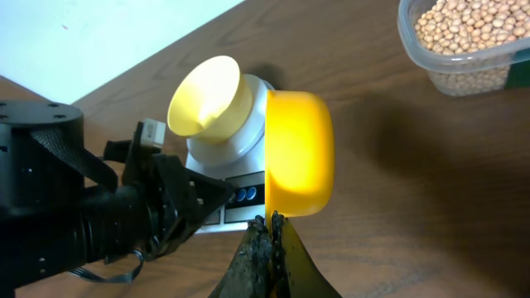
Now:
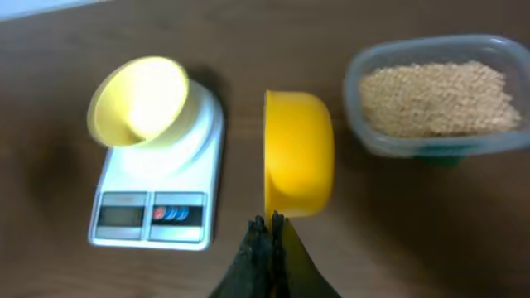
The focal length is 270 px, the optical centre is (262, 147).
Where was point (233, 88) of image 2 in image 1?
[287, 75]
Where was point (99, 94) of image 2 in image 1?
[172, 101]
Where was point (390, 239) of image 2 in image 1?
[496, 185]
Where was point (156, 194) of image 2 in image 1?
[227, 179]
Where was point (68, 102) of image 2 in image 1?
hidden
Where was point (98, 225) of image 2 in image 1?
hidden
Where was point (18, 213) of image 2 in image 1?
hidden
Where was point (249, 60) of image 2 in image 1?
[299, 47]
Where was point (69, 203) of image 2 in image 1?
hidden
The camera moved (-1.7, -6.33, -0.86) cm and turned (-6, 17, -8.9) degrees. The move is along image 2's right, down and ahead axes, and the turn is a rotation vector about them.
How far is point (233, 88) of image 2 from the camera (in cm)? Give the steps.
Match in image 1: (287, 75)
Lens distortion: small
Without the rotation = (287, 75) rotated by (6, -17, 8.9) degrees = (220, 41)
Parallax in y = 41 - 88 = -47 px
Pixels from centre = 41 - 147 = -106 px
Depth = (focal length * move down - pixels from centre * move ahead) / parallax = (270 * (-6.33) - (-106) * (-0.86)) / (-47) = (-1709.1 - 91.16) / (-47) = -1800.26 / (-47) = 38.3 cm
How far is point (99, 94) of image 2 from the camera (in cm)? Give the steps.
Match in image 1: (172, 101)
Lens distortion: small
Without the rotation = (172, 101) rotated by (6, -17, 8.9) degrees = (79, 38)
Parallax in y = 38 - 94 = -56 px
Pixels from centre = 38 - 147 = -109 px
Depth = (focal length * move down - pixels from centre * move ahead) / parallax = (270 * (-6.33) - (-109) * (-0.86)) / (-56) = (-1709.1 - 93.74) / (-56) = -1802.84 / (-56) = 32.2 cm
